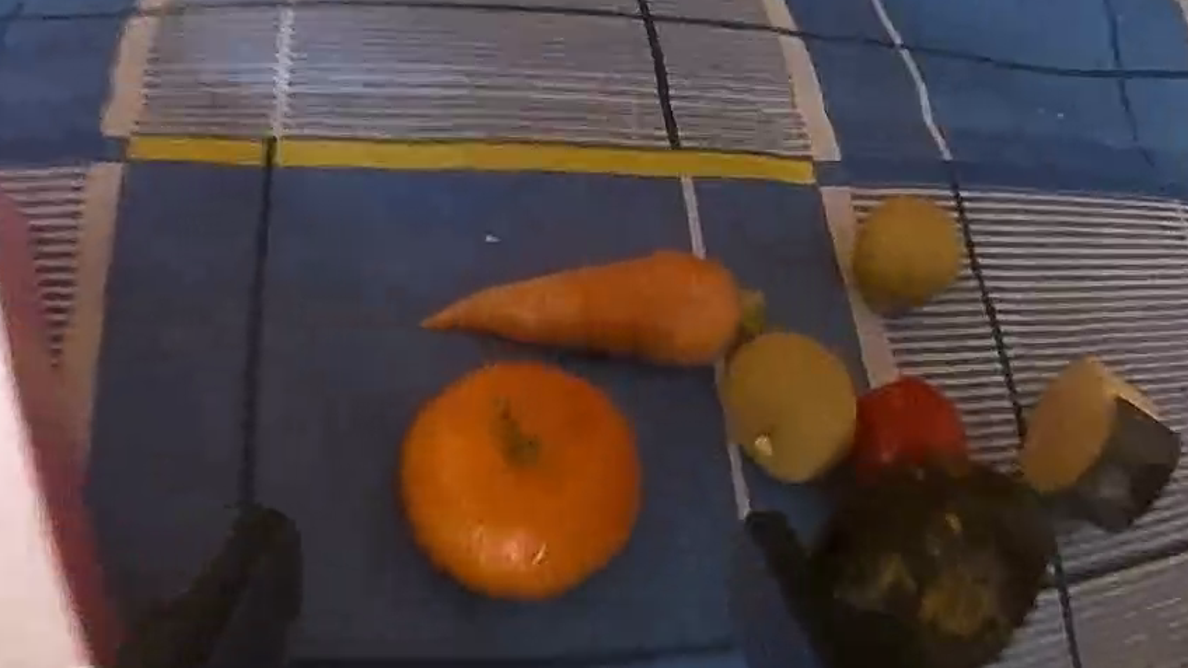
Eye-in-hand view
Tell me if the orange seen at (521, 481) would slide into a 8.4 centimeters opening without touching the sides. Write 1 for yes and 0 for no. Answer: 1
